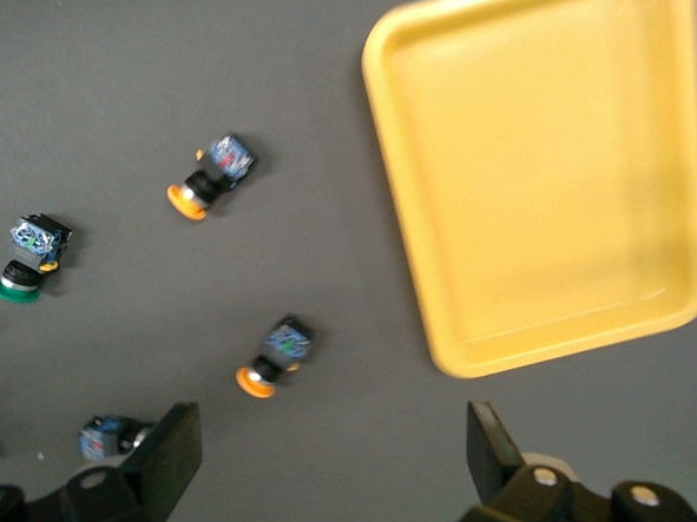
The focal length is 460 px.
Out of the spot at pixel 28,103 and the spot at pixel 419,402, which one is the farther away?
The spot at pixel 419,402
Check the photo: how much farther is the spot at pixel 602,321 than the spot at pixel 353,7? In inches, please.
~2.4in
What is the distance between the spot at pixel 566,337 and the spot at pixel 628,414, measured point to point? In inches, please.
~5.5in
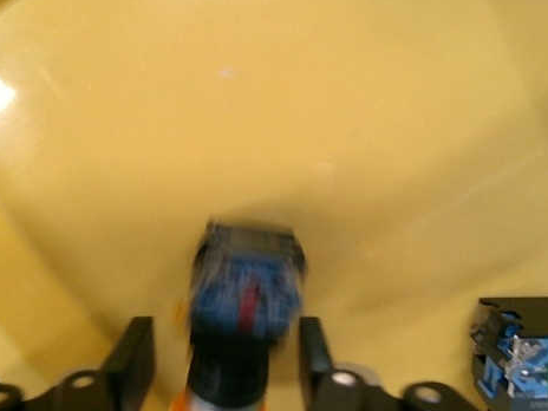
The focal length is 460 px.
What is the distance between the spot at pixel 516,135 and the spot at pixel 509,160, measured point to point? In inches, please.
~0.4in
